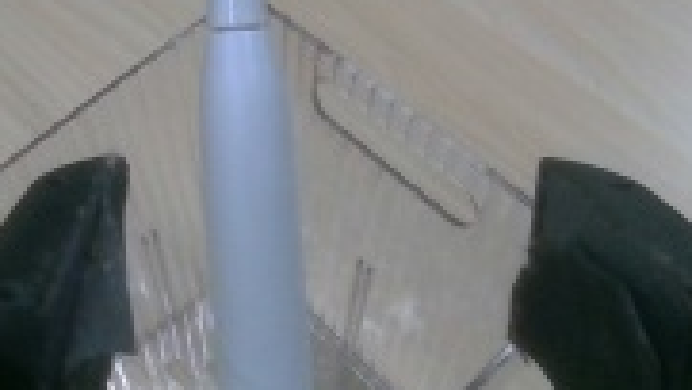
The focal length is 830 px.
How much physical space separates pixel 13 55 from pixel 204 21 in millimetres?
185

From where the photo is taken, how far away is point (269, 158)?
20.0 cm

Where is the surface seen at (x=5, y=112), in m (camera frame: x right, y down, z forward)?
(-0.143, -0.034, 0.334)

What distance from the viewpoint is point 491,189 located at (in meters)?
0.186

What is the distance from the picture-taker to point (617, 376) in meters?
0.082

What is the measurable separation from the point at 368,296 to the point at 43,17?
21.9 cm

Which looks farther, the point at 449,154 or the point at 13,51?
the point at 13,51

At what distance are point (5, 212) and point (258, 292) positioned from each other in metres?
0.063

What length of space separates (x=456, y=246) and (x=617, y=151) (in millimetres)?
163

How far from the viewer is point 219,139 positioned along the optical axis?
0.653 feet

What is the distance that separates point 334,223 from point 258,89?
0.057 metres

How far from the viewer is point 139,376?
10.70 inches

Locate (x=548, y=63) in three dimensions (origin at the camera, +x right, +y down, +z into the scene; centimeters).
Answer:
(8.7, -5.8, 37.2)

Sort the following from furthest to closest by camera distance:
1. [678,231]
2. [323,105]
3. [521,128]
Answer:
[521,128] → [323,105] → [678,231]

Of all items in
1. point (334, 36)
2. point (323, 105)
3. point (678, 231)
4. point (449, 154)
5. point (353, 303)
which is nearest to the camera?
point (678, 231)

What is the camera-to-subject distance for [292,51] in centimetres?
21.1

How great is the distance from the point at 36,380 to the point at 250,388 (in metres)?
0.143

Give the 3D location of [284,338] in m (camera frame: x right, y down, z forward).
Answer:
(-0.016, 0.035, 0.205)

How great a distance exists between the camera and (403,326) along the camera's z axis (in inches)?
9.75

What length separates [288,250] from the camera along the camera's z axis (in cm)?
20.4

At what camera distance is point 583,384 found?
0.290 feet

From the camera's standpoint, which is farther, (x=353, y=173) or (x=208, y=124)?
(x=353, y=173)

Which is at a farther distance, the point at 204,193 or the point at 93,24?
the point at 93,24
